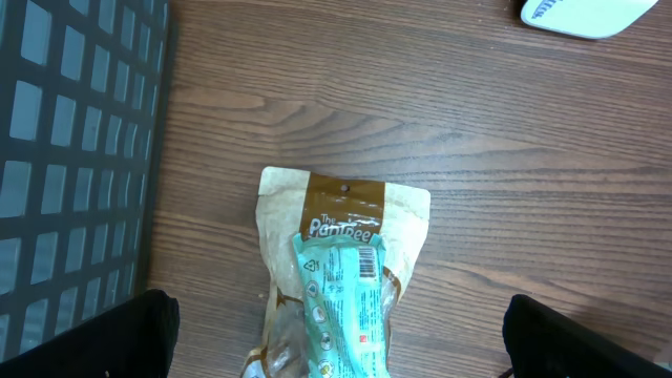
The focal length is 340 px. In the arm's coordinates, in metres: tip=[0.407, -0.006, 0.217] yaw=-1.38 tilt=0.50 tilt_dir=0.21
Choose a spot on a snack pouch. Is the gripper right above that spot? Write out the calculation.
Snack pouch: at (344, 216)
Spot straight below the gripper: (337, 240)
Gap right in the image ≈ 0.006 m
Gap up in the image ≈ 0.019 m
Image right, in the arm's axes = (cos(yaw), sin(yaw)) = (cos(-1.38), sin(-1.38)) = (0.190, -0.982)
Image up, in the arm's axes = (-sin(yaw), cos(yaw)) = (0.982, 0.190)
Move = gap right × image right + gap up × image up = 0.006 × (0.190, -0.982) + 0.019 × (0.982, 0.190) = (0.020, -0.002) m
New position = tip + move = (0.407, -0.006) + (0.020, -0.002) = (0.427, -0.008) m
Length of the move = √(0.020² + (-0.002)²) = 0.02010 m
Lined up (within 0.02 m)? 0.02010 ≥ 0.02, so no
